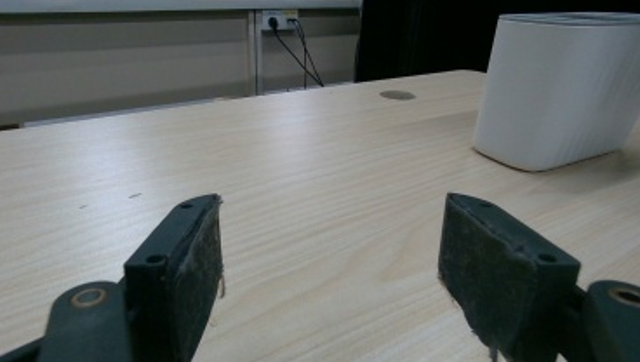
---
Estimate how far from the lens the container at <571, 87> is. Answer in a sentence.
As far as I can tell, the container at <571, 87> is 281mm from the camera.
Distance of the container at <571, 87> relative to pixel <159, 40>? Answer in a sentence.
The distance of pixel <159, 40> from the container at <571, 87> is about 1423mm.
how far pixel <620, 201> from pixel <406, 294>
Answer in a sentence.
Measured in 3D, the distance from pixel <620, 201> to pixel <406, 294> is 204mm.
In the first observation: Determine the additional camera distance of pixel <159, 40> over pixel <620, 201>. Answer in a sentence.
The difference in camera distance, pixel <159, 40> minus pixel <620, 201>, is 1101mm.
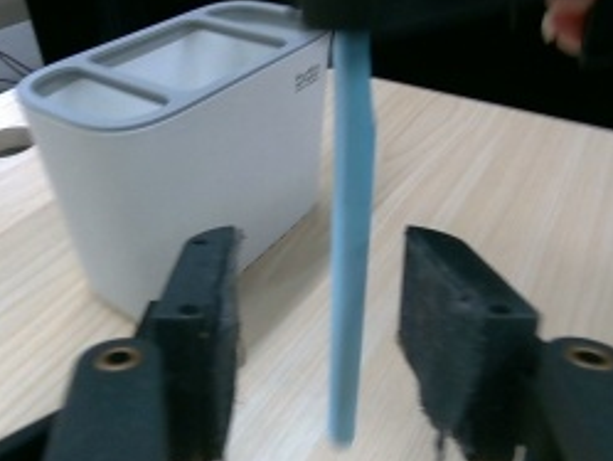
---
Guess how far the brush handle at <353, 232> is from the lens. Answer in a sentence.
The picture puts the brush handle at <353, 232> at a depth of 102mm.
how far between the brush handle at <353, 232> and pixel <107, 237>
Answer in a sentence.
The Euclidean distance from the brush handle at <353, 232> to pixel <107, 237> measures 158mm.
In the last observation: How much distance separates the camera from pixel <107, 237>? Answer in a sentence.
The camera sees pixel <107, 237> at a depth of 227mm.
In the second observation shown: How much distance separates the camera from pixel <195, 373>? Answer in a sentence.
The distance from the camera to pixel <195, 373> comes out to 74mm.
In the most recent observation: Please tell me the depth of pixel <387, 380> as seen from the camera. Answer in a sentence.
Pixel <387, 380> appears at a camera distance of 239mm.
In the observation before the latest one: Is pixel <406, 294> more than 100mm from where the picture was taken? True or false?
True.
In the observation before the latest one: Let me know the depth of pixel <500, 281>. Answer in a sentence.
Along the camera's viewing axis, pixel <500, 281> is 77mm out.
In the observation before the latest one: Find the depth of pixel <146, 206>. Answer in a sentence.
The depth of pixel <146, 206> is 245mm.
